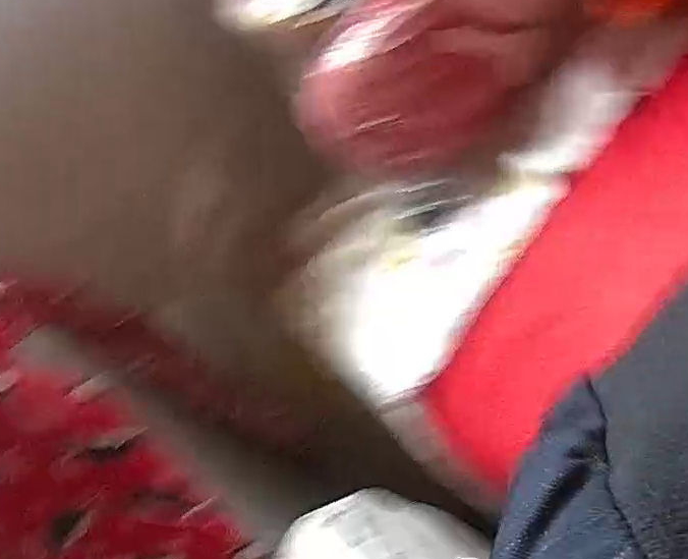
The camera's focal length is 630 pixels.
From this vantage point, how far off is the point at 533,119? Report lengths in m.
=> 0.313 m
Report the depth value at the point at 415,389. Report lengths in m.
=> 0.318 m
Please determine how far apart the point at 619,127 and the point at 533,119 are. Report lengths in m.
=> 0.051 m
